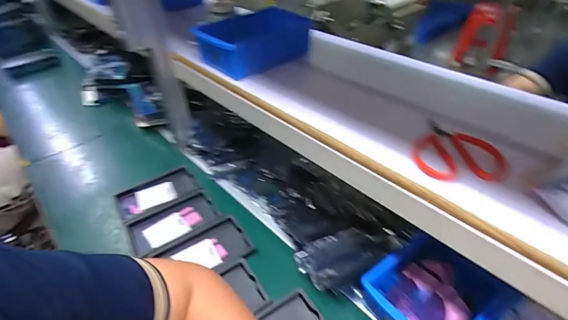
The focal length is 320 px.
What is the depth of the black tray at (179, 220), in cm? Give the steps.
Opposite edges: (132, 243), (212, 203)
Actual span parallel to the image plane ≈ 16.7 cm
Span in the image = √((212 − 132)² + (243 − 203)²) = 89 px
Depth = focal length × actual span ÷ span in the image = 320 × 16.7 ÷ 89 = 60.0 cm
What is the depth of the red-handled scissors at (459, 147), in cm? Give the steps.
Opposite edges: (414, 142), (504, 177)
Actual span parallel to the image plane ≈ 11.4 cm
Span in the image = √((504 − 414)² + (177 − 142)²) = 97 px
Depth = focal length × actual span ÷ span in the image = 320 × 11.4 ÷ 97 = 37.6 cm
